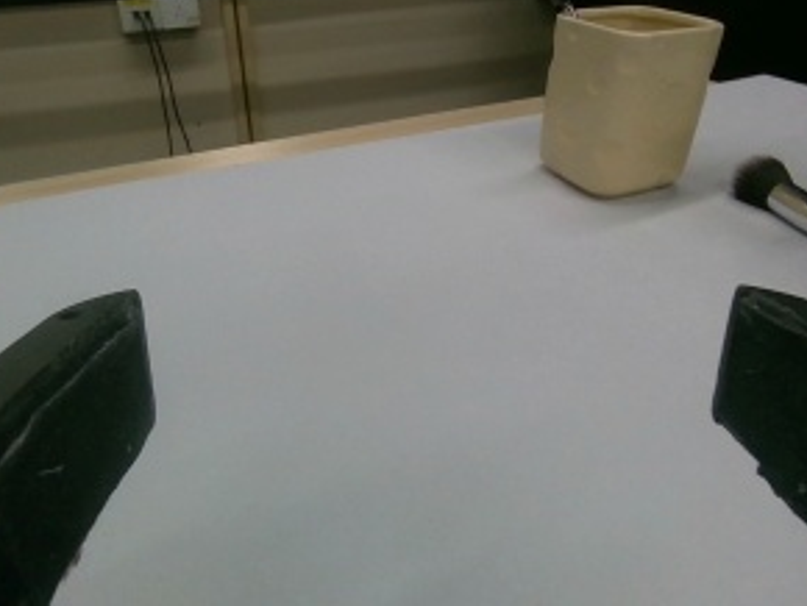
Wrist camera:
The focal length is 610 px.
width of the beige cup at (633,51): 10 cm.
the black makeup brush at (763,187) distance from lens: 39 cm.
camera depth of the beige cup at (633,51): 35 cm.
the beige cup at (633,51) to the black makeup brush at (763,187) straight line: 13 cm.
